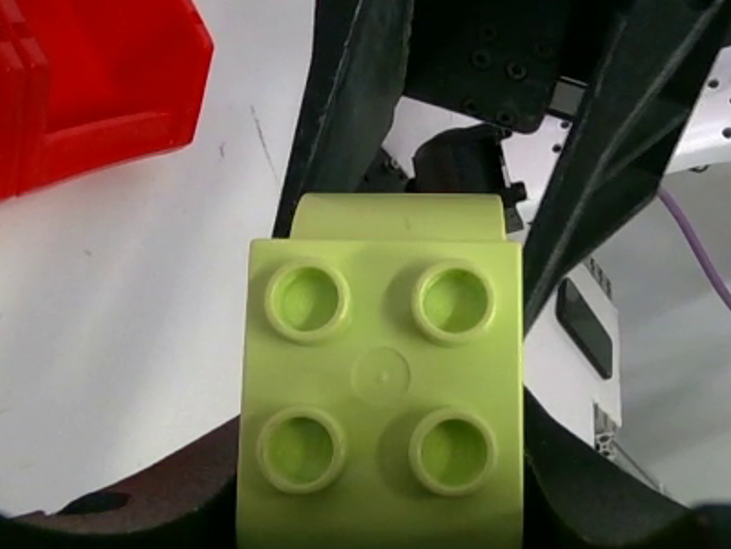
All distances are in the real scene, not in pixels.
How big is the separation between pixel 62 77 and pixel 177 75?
0.066m

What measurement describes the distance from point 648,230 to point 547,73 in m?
0.954

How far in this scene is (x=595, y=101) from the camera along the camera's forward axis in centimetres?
13.1

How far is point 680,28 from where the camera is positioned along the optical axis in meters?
0.126

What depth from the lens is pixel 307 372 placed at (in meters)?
0.087

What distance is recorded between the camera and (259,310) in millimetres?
88

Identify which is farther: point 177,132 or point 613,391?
point 613,391

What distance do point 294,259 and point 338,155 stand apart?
65 mm

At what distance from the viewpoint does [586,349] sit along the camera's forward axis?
0.917m

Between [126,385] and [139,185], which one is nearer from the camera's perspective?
[126,385]

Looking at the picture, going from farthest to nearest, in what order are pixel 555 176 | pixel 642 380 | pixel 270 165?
pixel 642 380
pixel 270 165
pixel 555 176

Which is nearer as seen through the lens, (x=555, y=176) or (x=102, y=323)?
(x=555, y=176)

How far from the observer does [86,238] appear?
15.85 inches

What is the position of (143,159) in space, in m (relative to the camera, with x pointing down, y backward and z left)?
(-0.070, -0.449, 0.134)

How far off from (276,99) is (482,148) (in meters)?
0.179

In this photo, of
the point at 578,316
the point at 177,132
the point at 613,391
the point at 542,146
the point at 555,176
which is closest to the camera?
the point at 555,176

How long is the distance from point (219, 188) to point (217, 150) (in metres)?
0.029

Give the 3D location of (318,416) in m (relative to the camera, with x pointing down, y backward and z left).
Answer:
(0.017, -0.084, 0.005)

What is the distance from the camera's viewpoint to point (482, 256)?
0.291 ft

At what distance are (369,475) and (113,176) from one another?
0.383 m

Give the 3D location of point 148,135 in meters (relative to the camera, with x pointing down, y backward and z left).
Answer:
(-0.077, -0.410, 0.120)

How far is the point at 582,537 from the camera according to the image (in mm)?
59

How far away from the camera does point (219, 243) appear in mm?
478
